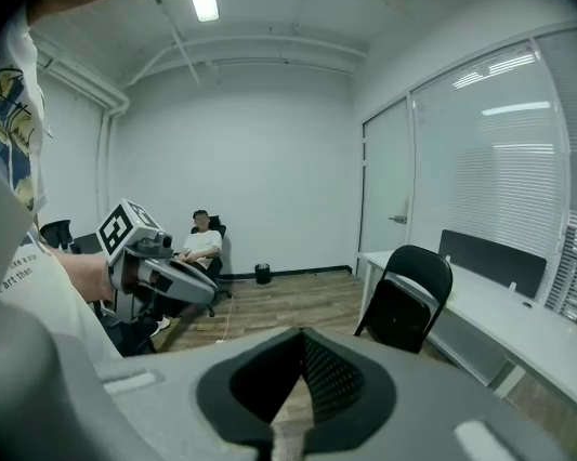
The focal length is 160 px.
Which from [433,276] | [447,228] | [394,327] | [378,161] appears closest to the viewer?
[433,276]

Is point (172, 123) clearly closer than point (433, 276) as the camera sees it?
No

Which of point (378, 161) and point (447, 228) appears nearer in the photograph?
point (447, 228)

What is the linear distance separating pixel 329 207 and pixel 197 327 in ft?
7.44

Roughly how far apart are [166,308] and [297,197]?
7.363ft

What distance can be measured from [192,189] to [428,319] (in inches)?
108.94

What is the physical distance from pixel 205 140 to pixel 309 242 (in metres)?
2.13

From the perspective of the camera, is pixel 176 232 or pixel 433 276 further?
pixel 176 232

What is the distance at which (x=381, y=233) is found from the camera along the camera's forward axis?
183.1 cm

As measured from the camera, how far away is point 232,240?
7.646ft

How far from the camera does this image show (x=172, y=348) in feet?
3.47

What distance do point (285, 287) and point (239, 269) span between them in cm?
75.6

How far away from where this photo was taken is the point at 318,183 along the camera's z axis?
2344mm

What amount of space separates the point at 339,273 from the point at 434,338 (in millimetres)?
1678

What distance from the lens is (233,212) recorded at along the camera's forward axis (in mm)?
2275

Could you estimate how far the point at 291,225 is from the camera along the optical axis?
239.1 cm

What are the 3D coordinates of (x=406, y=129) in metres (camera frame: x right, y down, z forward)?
(1.173, -1.077, 1.316)

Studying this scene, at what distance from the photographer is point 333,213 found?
2.43 m

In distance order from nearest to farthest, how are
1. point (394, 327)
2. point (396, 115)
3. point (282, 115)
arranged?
point (394, 327) → point (396, 115) → point (282, 115)

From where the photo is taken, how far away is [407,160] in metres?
1.36

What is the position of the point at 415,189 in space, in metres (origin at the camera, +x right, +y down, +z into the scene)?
(1.185, -0.414, 1.288)

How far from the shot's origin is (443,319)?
905 mm

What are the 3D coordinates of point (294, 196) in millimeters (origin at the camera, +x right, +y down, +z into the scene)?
(90, -489, 2333)
